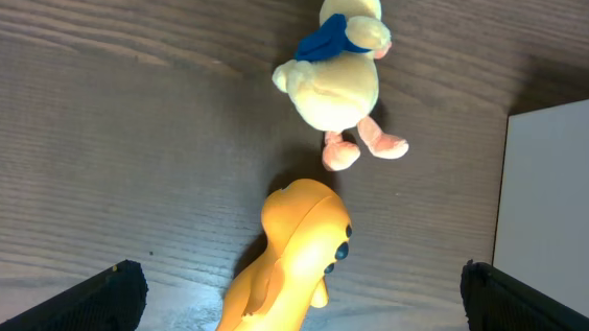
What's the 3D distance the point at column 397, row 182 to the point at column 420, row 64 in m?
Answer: approx. 0.110 m
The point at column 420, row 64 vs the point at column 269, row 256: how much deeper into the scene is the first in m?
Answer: approx. 0.068 m
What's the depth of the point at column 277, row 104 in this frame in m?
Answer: approx. 0.291 m
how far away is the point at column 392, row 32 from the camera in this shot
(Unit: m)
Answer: approx. 0.303 m
